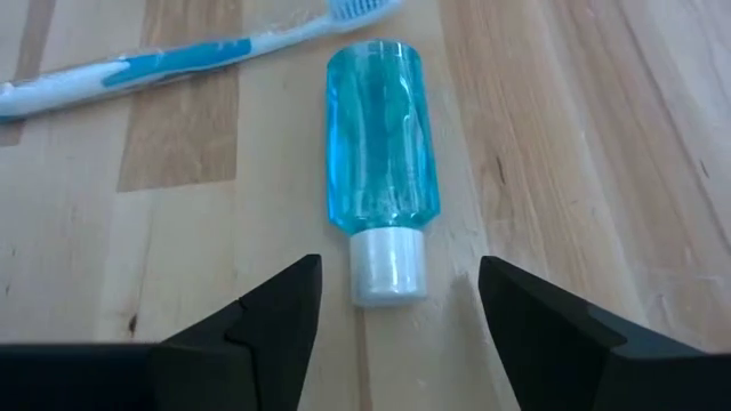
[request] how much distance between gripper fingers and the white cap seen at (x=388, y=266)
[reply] Approximately 0.3 inches.
